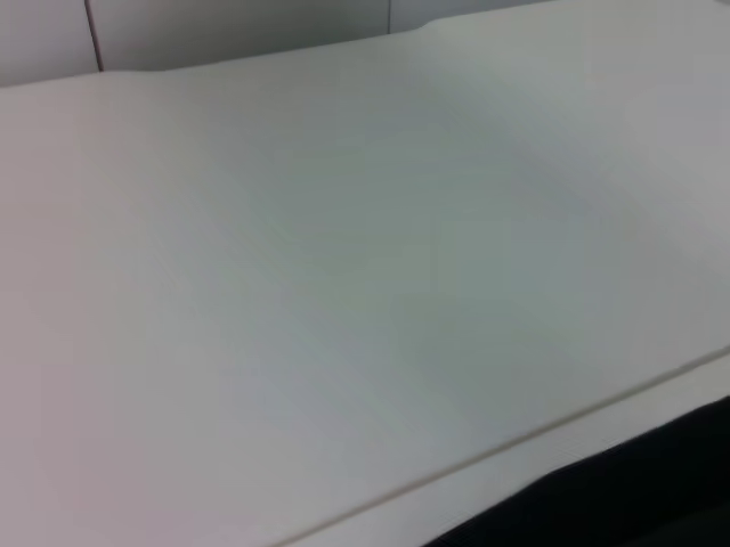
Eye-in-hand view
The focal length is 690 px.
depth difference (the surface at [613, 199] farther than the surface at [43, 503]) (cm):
20.3
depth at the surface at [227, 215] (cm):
49.6
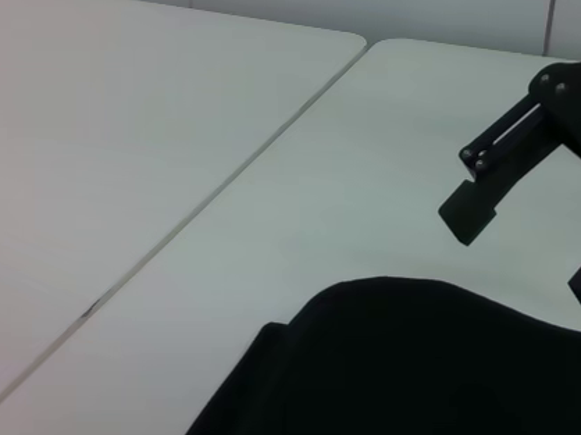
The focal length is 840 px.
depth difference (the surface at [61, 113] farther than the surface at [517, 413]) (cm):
31.6
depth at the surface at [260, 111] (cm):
70.2
